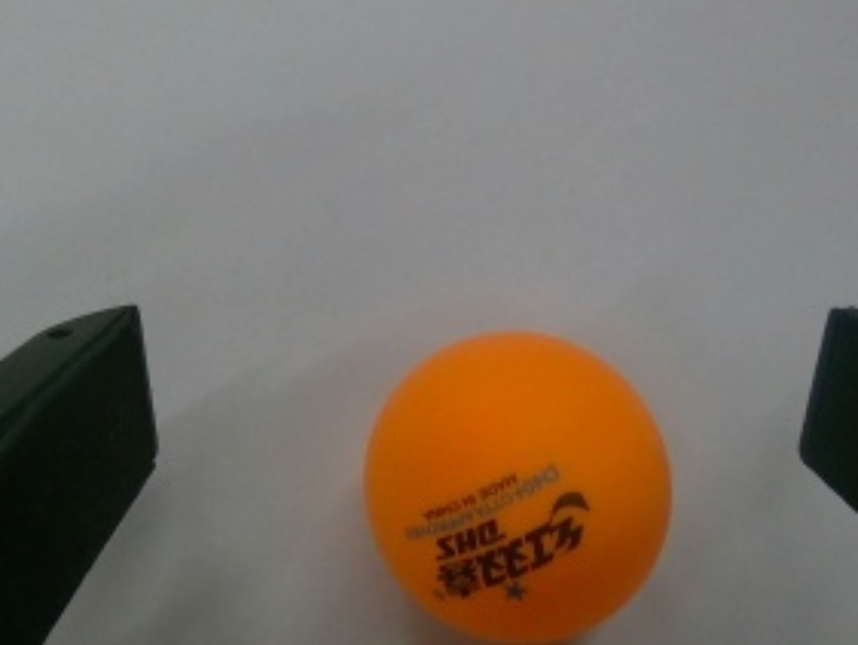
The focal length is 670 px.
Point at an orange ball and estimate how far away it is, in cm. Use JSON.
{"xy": [517, 453], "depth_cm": 7.3}
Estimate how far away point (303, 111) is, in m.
0.145
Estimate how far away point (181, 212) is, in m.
0.129
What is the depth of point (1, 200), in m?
0.126
